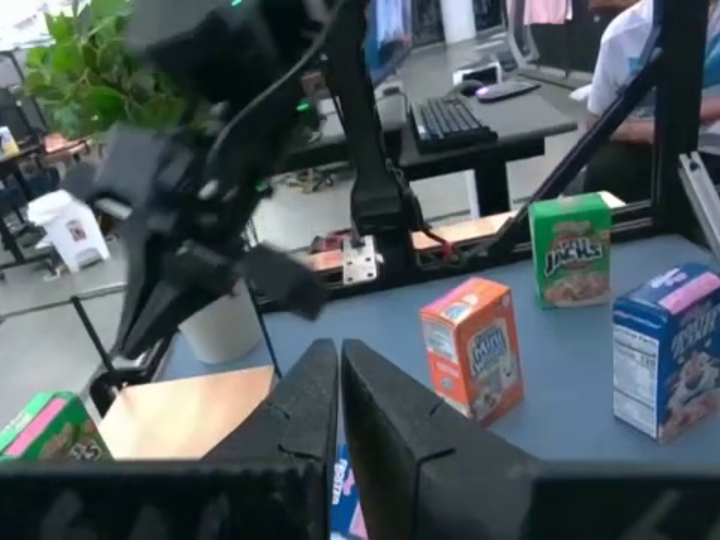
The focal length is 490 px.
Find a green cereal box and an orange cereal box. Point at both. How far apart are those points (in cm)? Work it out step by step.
Green cereal box: pixel (570, 219), depth ~ 51.1 cm
Orange cereal box: pixel (467, 320), depth ~ 39.8 cm
Offset across the image ~ 17.9 cm
Depth offset = 51.1 - 39.8 = 11.3 cm
Straight-line distance = sqrt(offset across the image**2 + depth offset**2) = sqrt(17.9**2 + 11.3**2) = 21.2 cm
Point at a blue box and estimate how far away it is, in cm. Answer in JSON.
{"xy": [671, 315], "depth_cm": 33.5}
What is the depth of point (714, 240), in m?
0.56
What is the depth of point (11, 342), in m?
2.87
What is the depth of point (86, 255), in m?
3.65
